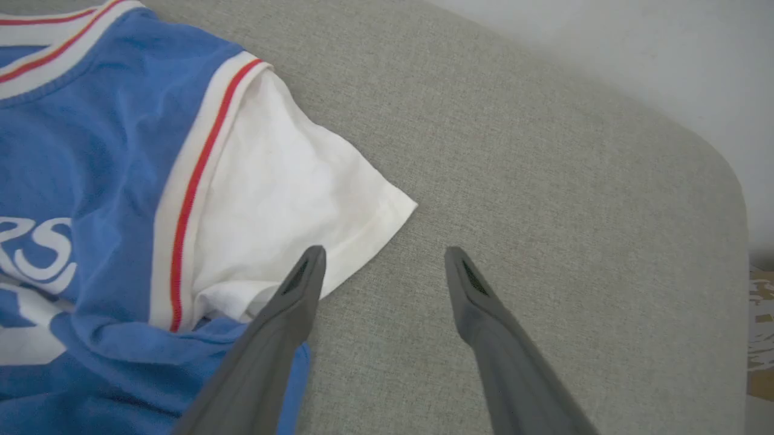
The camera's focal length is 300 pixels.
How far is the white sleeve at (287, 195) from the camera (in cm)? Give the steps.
Real span: about 12.1 cm
Edge pixels: (194, 298), (341, 138)
Span in the image = sqrt((341 - 194)^2 + (298 - 138)^2) = 217 px
Distance = focal length * real span / span in the image = 300 * 12.1 / 217 = 16.7 cm
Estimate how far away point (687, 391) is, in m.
0.207
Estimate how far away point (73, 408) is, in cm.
12.2
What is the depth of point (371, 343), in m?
0.168
